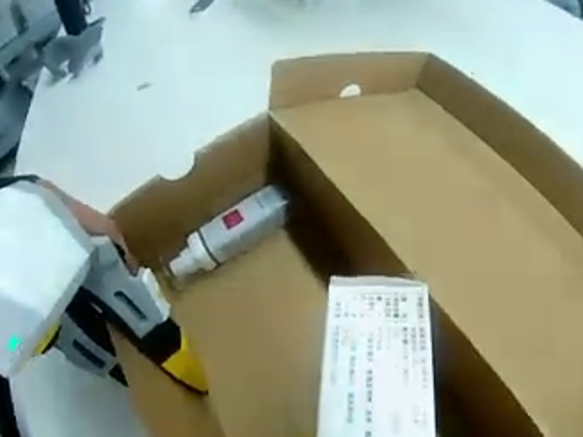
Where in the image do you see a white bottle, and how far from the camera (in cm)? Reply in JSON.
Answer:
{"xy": [226, 235], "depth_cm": 30.0}

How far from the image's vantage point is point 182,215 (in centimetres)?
29.5

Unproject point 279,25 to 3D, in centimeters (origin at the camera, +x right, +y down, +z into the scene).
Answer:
(-3.3, -34.7, 61.0)

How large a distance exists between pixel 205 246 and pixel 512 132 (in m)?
0.263

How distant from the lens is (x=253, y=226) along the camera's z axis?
0.304 m

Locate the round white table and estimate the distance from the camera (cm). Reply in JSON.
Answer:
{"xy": [205, 43], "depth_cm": 61.3}

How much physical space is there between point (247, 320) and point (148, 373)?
9.4cm

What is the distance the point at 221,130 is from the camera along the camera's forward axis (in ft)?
1.430

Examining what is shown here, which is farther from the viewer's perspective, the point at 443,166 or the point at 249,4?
the point at 249,4

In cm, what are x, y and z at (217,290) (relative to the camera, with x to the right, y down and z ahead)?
(-6.2, 5.8, 30.5)

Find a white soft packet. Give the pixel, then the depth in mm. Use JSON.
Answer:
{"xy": [374, 381], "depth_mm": 90}

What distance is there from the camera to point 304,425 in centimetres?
22.6

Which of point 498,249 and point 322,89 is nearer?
point 498,249

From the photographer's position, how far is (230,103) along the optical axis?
46.9cm

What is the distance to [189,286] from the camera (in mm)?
311

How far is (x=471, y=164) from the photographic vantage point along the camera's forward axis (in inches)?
10.23

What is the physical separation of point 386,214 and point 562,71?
1.651 feet

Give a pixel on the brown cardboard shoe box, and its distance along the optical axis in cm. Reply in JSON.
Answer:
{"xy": [471, 230], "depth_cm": 21.4}

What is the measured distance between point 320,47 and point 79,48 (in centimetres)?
53.8

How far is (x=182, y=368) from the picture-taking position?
235 millimetres

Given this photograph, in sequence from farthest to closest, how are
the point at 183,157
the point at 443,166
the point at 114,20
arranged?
1. the point at 114,20
2. the point at 183,157
3. the point at 443,166
